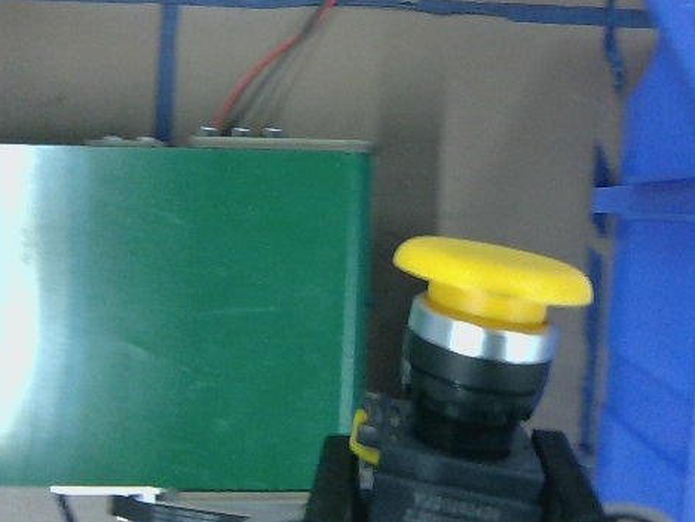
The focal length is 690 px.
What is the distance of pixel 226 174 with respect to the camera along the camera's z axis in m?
0.302

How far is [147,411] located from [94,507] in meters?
0.112

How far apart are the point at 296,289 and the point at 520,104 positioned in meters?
0.160

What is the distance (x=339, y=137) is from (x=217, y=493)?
0.185 m

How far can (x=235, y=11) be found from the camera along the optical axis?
36.5 cm

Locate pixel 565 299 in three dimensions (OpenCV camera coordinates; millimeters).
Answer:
(42, 7, 131)

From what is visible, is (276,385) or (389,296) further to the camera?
(389,296)

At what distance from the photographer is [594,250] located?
36.6 cm

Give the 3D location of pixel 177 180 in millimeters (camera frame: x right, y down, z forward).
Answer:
(-74, -35, 303)

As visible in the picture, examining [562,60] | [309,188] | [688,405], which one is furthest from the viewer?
[562,60]

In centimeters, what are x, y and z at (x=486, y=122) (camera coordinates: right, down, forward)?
(7.5, -7.4, 36.4)

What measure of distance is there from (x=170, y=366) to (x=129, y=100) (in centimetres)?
15.0

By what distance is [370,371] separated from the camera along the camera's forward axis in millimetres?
376

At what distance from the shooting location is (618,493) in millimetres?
339

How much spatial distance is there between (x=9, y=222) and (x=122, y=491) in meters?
0.127

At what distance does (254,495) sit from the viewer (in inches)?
12.28

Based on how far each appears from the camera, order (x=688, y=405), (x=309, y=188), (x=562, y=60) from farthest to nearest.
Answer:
(x=562, y=60)
(x=309, y=188)
(x=688, y=405)

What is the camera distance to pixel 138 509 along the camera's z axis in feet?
1.103

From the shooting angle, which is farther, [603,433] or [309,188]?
[603,433]

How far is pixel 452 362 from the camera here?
13.3cm

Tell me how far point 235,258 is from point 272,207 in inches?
1.08

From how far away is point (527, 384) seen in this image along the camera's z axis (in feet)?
0.441
